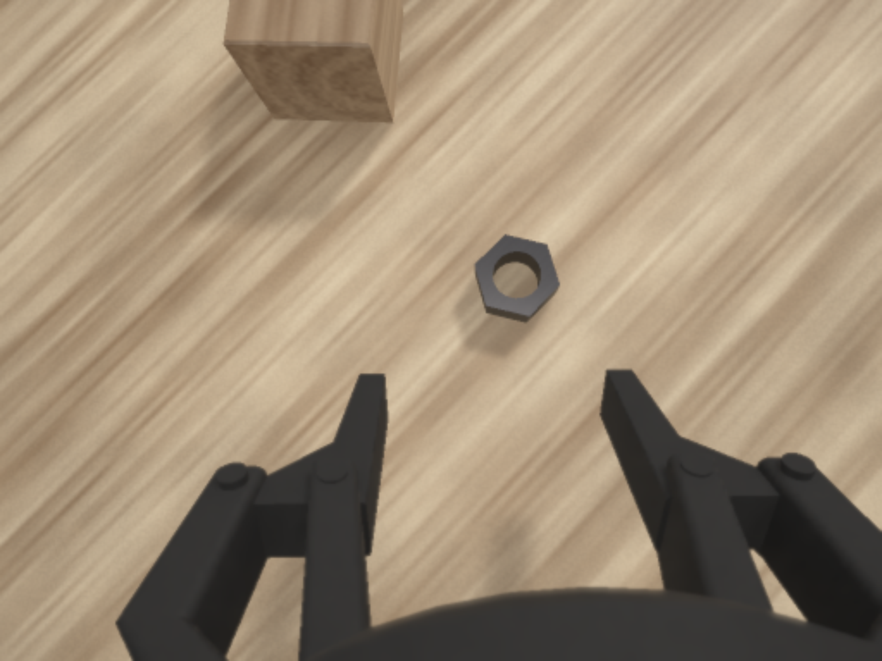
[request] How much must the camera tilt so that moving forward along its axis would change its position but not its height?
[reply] Approximately 80 degrees.
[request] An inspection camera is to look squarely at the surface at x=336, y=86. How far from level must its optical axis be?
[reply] Approximately 0 degrees.
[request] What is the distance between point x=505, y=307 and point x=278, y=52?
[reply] Approximately 8.2 cm.
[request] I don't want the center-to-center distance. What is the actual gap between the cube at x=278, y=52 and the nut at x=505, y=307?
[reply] Approximately 4.8 cm.
